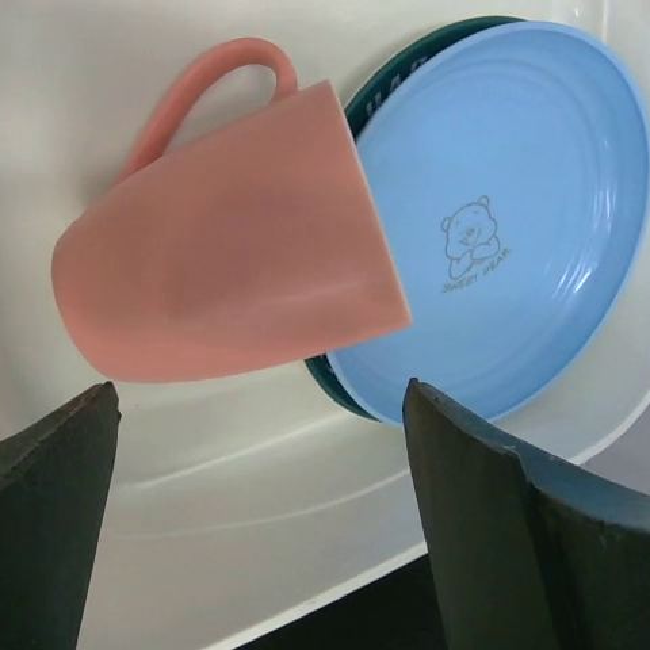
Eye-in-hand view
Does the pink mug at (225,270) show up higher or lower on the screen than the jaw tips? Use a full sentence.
The pink mug at (225,270) is higher in the picture.

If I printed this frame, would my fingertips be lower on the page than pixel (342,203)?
Yes.

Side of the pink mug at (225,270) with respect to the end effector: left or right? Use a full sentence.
In this image, the pink mug sits on the gripper's left.

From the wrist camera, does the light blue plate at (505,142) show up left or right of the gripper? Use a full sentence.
Horizontally, the light blue plate is offset from the gripper to the right.

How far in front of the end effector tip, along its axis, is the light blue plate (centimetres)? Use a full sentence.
Ignoring sideways offset, the light blue plate is ahead of the fingertips along the gripper's pointing direction by 17.0 centimeters.

